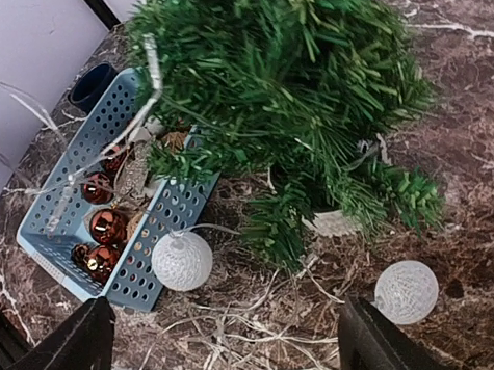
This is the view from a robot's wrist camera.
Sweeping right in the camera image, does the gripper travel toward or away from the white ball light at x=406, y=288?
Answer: Toward
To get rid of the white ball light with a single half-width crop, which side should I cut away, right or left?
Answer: Right
